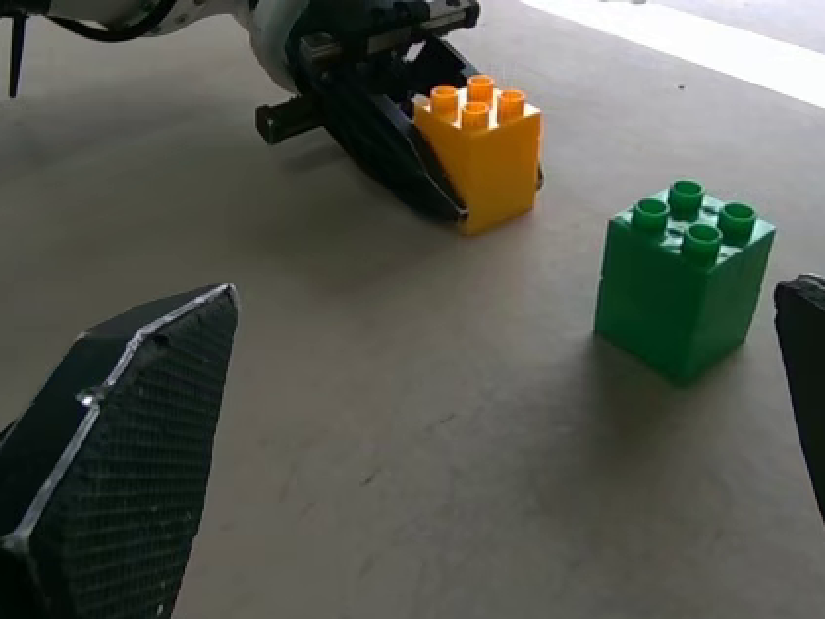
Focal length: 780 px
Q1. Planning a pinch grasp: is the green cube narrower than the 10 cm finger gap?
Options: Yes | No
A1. Yes

